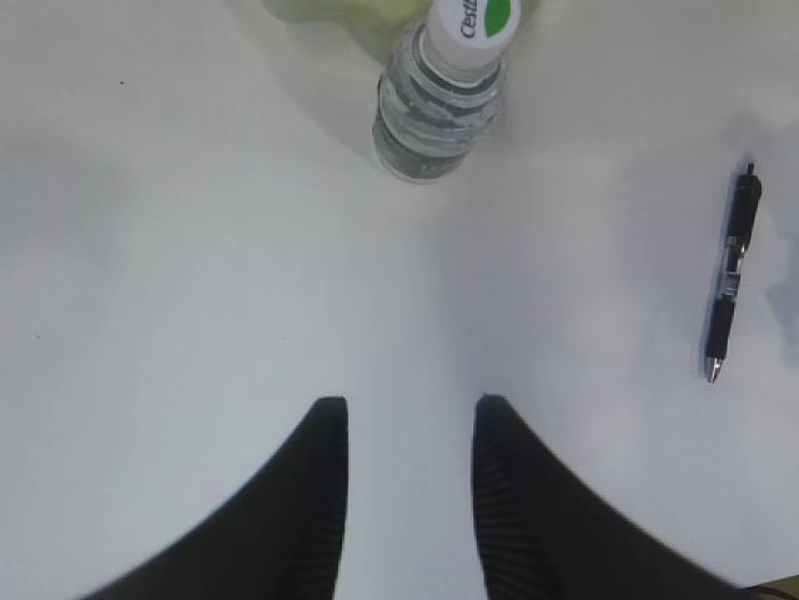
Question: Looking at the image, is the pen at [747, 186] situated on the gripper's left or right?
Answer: Right, as far as I can tell.

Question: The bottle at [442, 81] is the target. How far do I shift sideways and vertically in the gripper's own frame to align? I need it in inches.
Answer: Move the gripper 0.5 in right and 2.4 in up.

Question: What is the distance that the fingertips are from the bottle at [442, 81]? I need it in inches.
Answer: I estimate 7.1 in.

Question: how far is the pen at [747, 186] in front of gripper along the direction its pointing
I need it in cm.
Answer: The pen at [747, 186]: 30.7 cm.

